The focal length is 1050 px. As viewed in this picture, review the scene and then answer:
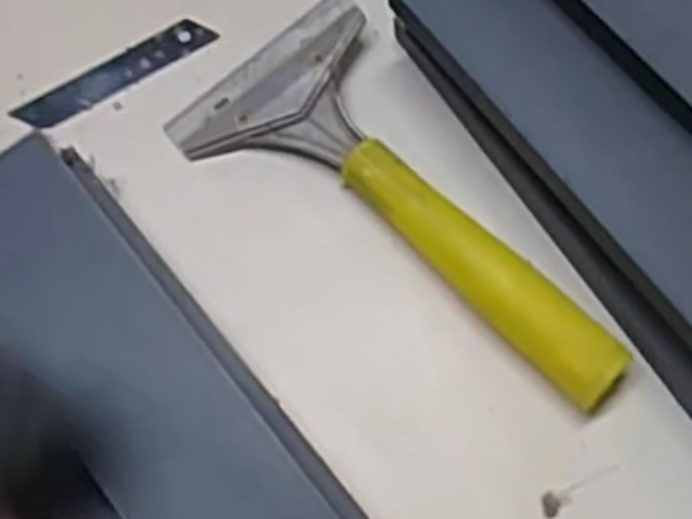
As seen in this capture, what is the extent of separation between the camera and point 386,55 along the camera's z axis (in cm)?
47.7

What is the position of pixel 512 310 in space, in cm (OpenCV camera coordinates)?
(6.7, 2.1, 42.2)

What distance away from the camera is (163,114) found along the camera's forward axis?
47.7 centimetres

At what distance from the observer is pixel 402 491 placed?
1.355 ft

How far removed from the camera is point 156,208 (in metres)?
0.460

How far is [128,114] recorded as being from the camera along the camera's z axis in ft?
1.569

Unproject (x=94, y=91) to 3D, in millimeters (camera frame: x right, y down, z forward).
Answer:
(-114, -77, 482)

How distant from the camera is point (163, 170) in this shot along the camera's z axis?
1.527 feet

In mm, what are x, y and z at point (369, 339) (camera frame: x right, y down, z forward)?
(10, 32, 428)

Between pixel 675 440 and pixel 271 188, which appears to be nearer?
pixel 675 440

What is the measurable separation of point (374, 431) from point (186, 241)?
0.114m

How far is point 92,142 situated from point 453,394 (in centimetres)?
19.5

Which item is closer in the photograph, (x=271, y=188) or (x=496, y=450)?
(x=496, y=450)

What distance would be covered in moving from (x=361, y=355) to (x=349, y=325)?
0.014 meters

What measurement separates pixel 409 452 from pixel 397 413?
0.052ft

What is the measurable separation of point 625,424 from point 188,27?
0.261 m

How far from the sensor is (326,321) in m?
0.433

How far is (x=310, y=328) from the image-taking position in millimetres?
433

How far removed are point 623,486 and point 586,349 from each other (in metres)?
0.057

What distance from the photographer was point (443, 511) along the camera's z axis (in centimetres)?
41.0
